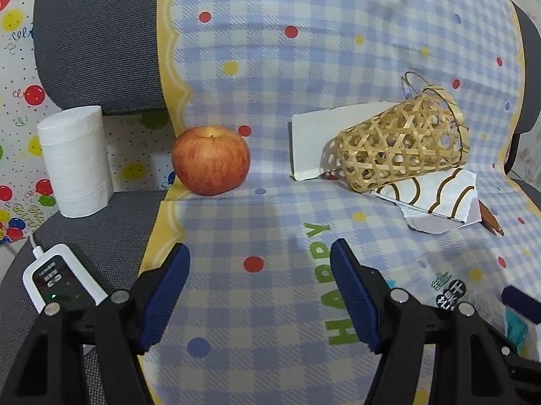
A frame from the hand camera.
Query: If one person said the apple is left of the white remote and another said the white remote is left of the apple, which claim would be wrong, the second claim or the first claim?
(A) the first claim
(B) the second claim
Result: A
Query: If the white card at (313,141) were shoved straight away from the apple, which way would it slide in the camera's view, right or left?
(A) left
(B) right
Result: B
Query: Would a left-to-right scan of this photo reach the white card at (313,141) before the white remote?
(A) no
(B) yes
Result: A
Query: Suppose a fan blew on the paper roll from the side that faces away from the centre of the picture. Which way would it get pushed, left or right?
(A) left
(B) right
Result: B
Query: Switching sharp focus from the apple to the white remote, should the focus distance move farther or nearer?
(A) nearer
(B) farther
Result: A
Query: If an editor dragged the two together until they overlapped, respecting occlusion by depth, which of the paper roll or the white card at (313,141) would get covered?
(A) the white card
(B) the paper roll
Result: A
